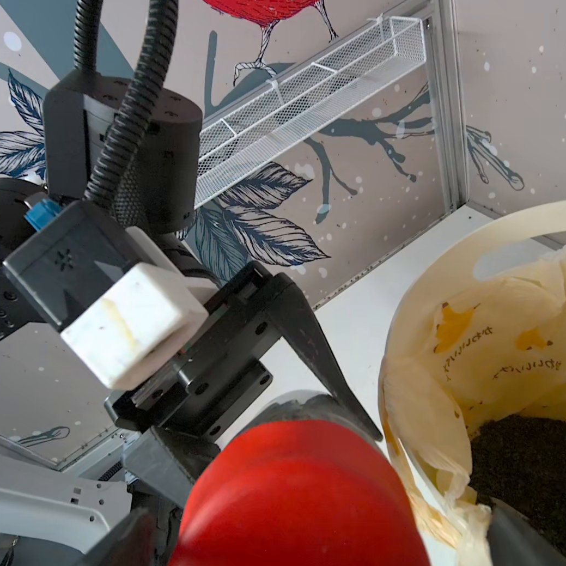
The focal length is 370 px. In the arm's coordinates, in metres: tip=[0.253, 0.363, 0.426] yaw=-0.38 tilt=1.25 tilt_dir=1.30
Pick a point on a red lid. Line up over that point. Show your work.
Red lid: at (298, 564)
Where the gripper would land: (319, 528)
Offset right in the picture ≈ 0.001 m
Offset up in the picture ≈ -0.010 m
Picture right, in the arm's axes = (cos(yaw), sin(yaw)) = (cos(-0.38), sin(-0.38)) = (0.929, -0.371)
Picture up, in the arm's axes = (-sin(yaw), cos(yaw)) = (0.371, 0.929)
Move = offset right × picture right + offset up × picture up = 0.001 × (0.929, -0.371) + (-0.010) × (0.371, 0.929) = (-0.003, -0.010) m
Target = tip + move = (0.253, 0.363) + (-0.003, -0.010) = (0.250, 0.353) m
Distance to move = √((-0.003)² + (-0.010)²) = 0.010 m
Lined up to begin with (within 0.02 m)? 0.010 < 0.02, so yes
